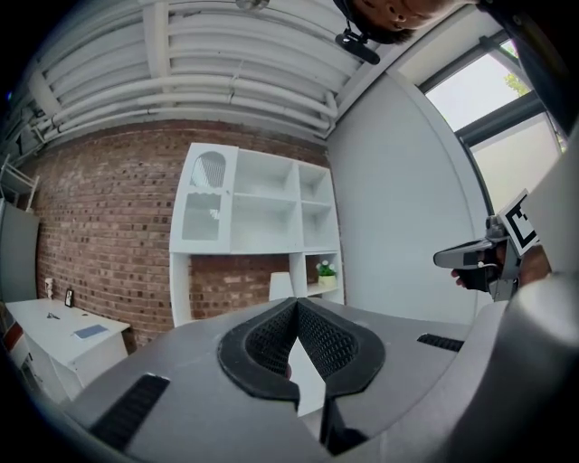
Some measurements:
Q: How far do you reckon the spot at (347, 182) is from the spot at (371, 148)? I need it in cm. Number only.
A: 38.6
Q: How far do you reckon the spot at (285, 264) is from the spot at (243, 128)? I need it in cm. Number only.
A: 137.0
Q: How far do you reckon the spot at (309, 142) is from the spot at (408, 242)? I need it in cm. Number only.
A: 145.3
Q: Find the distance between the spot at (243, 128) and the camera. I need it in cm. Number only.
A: 115.2
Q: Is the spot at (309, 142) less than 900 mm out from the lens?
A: No
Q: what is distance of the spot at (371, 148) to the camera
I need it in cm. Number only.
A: 99.5
